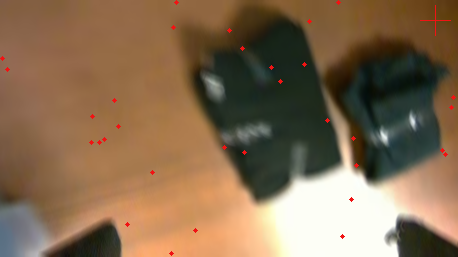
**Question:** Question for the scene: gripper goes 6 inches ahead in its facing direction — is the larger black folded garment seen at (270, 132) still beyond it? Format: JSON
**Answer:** {"estimate": true}

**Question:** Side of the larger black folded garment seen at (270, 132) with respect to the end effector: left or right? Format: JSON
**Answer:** {"estimate": "right"}

